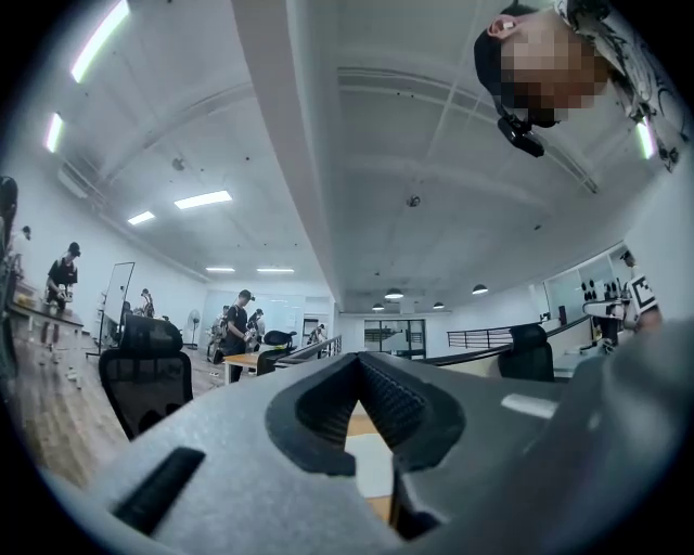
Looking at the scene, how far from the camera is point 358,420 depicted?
643mm

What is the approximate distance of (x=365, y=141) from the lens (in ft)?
6.481

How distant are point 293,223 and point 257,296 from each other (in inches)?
125.14

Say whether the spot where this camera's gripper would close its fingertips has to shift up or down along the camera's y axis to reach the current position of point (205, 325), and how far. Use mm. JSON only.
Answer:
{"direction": "down", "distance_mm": 1835}

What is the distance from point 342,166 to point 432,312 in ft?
24.776

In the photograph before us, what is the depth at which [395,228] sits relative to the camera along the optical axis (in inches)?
151.68

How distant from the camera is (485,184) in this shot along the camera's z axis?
7.824ft

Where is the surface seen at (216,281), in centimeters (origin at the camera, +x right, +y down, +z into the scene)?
(-535.5, 28.2, 534.2)

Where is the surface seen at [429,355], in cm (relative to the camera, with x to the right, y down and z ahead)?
(360.7, 379.1, 678.9)

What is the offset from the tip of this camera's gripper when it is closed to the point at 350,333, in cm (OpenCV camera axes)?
(-9.5, 267.6, 715.9)

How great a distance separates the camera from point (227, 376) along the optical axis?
1.513 m

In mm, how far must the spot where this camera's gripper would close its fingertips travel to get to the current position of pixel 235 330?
2801

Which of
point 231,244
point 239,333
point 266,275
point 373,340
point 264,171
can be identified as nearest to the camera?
point 239,333

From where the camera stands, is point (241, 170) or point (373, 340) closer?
point (241, 170)

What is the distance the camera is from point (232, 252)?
5.050 m

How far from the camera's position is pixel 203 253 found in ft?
15.866

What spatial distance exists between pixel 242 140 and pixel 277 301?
4.818m

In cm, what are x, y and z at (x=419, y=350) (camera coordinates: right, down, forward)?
(317.7, 367.6, 711.2)

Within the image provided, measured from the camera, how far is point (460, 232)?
12.508 ft

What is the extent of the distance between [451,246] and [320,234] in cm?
433.9

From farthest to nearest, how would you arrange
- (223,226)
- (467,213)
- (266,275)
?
(266,275), (223,226), (467,213)

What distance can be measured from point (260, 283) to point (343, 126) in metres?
5.541

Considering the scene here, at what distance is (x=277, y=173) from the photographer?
2513 millimetres

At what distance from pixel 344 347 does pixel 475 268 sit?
21.163 ft

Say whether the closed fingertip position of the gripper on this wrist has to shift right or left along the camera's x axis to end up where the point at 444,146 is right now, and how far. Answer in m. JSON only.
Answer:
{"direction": "right", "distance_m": 1.367}

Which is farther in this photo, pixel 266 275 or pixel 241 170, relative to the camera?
pixel 266 275

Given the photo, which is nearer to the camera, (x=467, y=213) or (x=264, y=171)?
(x=264, y=171)
